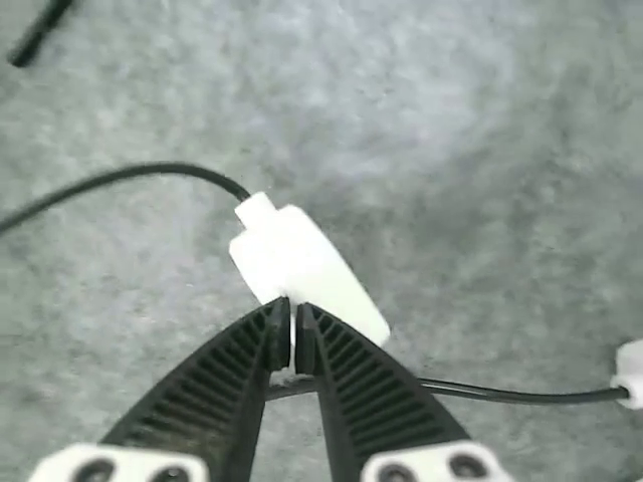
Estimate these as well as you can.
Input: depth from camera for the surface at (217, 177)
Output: 14.6 centimetres or so.
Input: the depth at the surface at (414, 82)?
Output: Around 14.1 centimetres.
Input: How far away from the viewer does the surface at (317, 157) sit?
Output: Roughly 14.5 centimetres.
